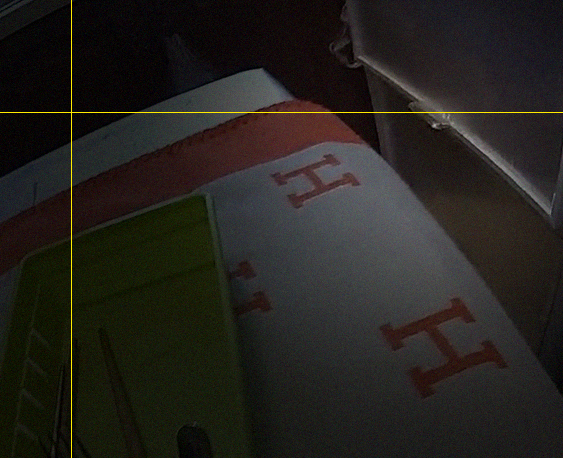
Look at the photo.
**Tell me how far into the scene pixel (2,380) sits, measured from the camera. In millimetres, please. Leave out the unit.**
214

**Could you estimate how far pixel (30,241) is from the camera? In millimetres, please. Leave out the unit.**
380

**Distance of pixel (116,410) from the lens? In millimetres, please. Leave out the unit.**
239

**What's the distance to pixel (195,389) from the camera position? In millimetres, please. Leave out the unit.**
242

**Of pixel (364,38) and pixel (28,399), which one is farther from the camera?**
pixel (364,38)

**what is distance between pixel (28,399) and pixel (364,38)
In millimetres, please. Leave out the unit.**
883

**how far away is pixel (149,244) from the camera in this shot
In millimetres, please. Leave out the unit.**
292

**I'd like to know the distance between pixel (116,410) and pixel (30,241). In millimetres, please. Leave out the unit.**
200

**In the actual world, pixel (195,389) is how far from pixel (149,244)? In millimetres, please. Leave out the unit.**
92

